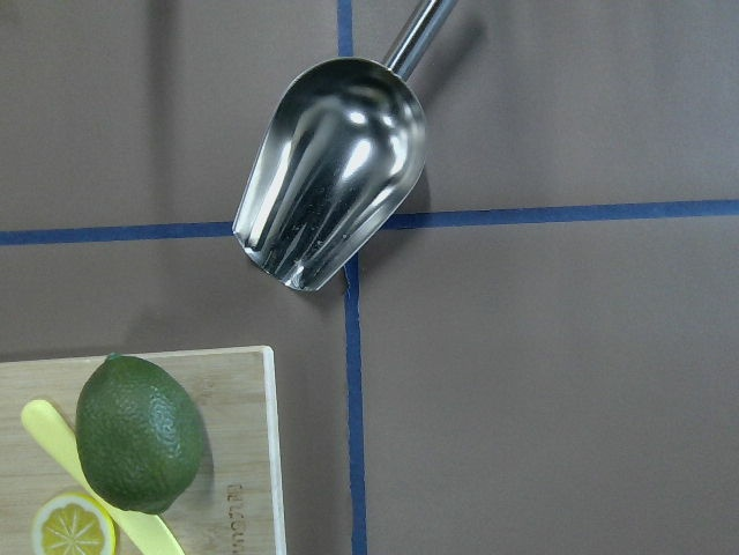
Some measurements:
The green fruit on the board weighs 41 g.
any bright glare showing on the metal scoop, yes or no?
Yes

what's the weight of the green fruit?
The green fruit weighs 41 g.

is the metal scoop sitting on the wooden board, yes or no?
No

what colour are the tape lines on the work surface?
dark blue

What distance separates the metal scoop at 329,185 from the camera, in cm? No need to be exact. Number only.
34

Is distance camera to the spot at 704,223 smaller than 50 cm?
yes

